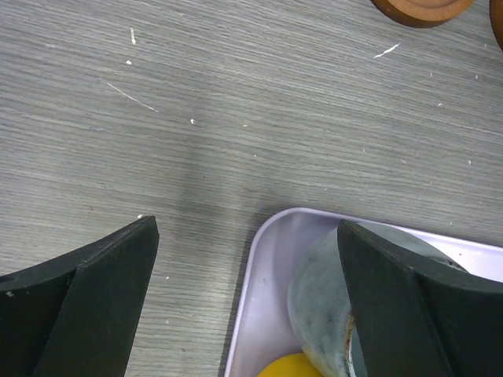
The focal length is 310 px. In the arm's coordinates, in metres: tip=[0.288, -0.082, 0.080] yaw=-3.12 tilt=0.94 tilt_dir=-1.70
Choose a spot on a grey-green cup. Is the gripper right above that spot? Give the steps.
Grey-green cup: pixel (330, 298)
Where the gripper would land: (228, 217)
Gap right in the picture ≈ 0.038 m
Gap up in the picture ≈ -0.033 m
Picture right, in the arm's axes = (cos(yaw), sin(yaw)) = (cos(-3.12), sin(-3.12)) = (-1.000, -0.022)
Picture up, in the arm's axes = (-sin(yaw), cos(yaw)) = (0.022, -1.000)
Move = gap right × picture right + gap up × picture up = 0.038 × (-1.000, -0.022) + (-0.033) × (0.022, -1.000) = (-0.039, 0.032) m
Target = tip + move = (0.288, -0.082) + (-0.039, 0.032) = (0.249, -0.050) m
Distance to move = √((-0.039)² + 0.032²) = 0.050 m
Lined up (within 0.02 m)? 0.050 ≥ 0.02, so no
